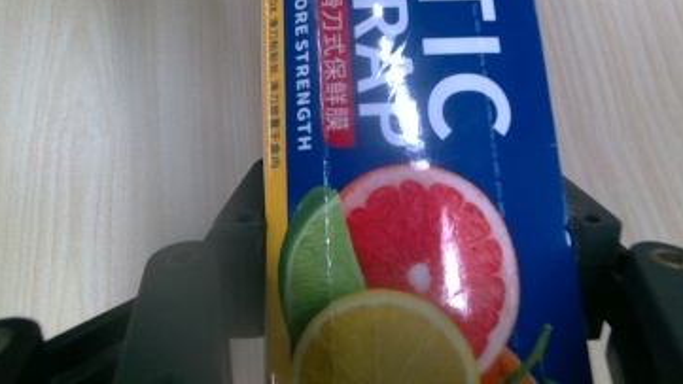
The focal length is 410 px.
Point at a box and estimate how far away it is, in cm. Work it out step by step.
Position in the image: (424, 284)
Endpoints: (264, 159), (556, 155)
Size in the image = √((556 − 264)² + (159 − 155)²) = 292 px
True size ≈ 4.4 cm
Depth = focal length × true size / size in the image = 410 × 4.4 / 292 = 6.2 cm
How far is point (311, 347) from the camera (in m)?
0.057
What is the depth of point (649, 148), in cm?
17.8
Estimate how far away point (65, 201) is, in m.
0.174
